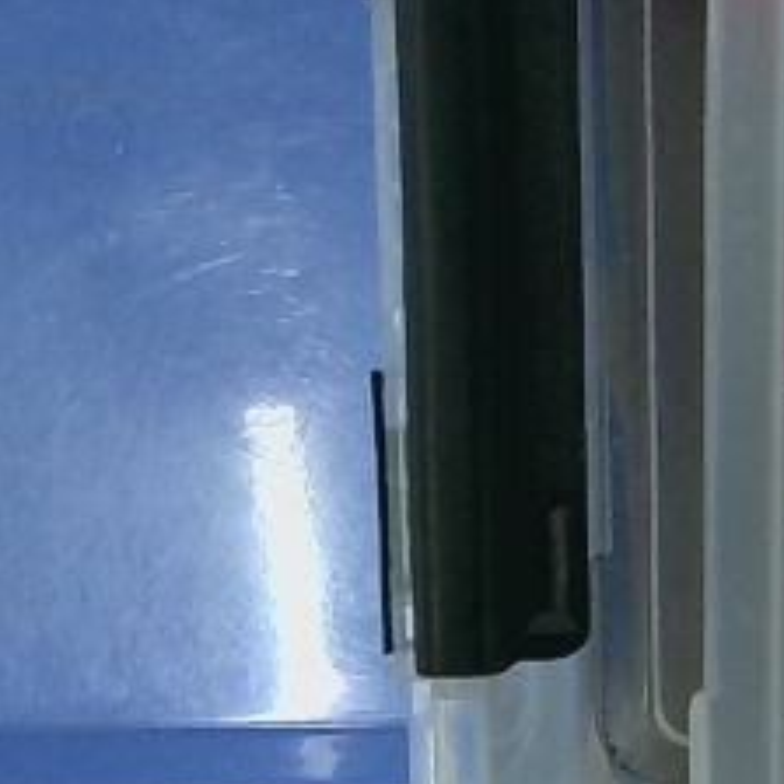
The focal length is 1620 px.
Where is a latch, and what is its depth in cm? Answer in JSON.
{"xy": [488, 155], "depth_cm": 28.7}
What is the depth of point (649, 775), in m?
0.477
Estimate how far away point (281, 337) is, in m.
0.463
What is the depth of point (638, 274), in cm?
45.8
